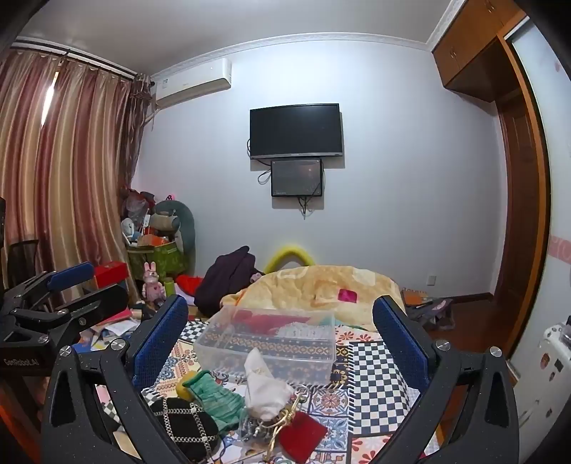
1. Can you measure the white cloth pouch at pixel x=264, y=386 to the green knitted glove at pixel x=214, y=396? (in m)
0.09 meters
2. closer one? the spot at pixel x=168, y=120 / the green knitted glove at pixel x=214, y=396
The green knitted glove at pixel x=214, y=396
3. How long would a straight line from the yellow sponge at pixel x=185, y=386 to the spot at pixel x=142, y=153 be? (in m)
2.47 meters
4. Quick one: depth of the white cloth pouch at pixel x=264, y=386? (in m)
0.25 meters
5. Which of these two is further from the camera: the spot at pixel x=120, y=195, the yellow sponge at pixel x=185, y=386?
The spot at pixel x=120, y=195
